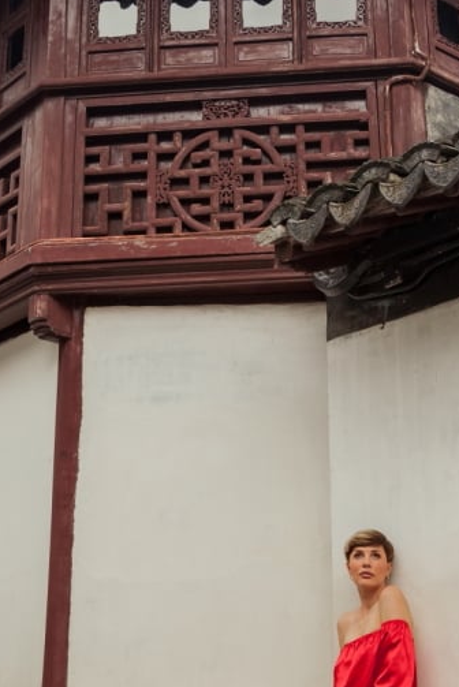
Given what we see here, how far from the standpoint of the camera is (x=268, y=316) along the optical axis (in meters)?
6.95

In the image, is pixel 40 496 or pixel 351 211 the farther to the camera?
pixel 40 496

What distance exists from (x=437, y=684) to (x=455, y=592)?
394mm

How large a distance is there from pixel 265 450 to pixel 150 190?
1.61 meters

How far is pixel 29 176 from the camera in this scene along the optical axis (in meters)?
7.45

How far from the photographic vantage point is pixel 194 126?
24.1ft

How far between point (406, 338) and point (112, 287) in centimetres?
177

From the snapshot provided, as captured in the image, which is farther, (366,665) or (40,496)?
(40,496)

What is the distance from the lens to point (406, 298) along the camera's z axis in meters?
6.15

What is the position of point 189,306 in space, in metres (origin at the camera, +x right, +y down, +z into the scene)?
(-0.22, -0.20, 7.06)

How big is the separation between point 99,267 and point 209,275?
2.00ft

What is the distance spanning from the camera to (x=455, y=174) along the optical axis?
5226 mm

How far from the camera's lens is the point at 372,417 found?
6.10 m

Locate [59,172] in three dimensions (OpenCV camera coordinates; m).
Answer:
(-0.95, -0.95, 7.31)

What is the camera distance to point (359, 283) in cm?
636

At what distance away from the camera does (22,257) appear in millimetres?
7147

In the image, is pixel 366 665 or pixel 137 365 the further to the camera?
pixel 137 365

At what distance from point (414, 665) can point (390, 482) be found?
0.85 metres

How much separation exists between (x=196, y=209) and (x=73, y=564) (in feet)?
6.64

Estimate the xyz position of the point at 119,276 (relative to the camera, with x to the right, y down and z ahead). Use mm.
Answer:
(-593, -361, 7043)

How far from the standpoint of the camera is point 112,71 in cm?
756
